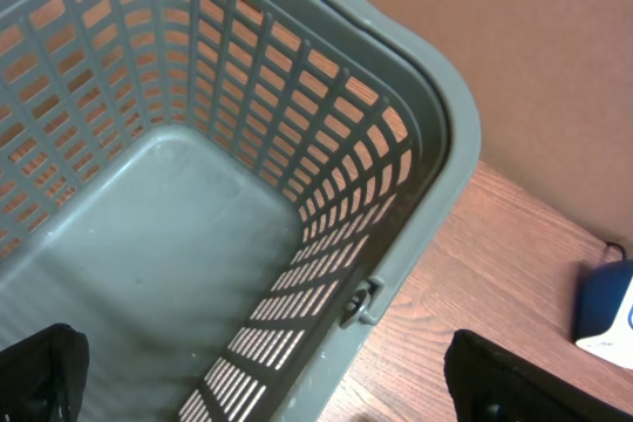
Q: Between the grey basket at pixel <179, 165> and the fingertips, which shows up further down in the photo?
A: The fingertips
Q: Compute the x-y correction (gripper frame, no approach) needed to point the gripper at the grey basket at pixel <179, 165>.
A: 0.102 m left, 0.083 m down
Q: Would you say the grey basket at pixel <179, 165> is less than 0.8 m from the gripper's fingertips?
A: Yes
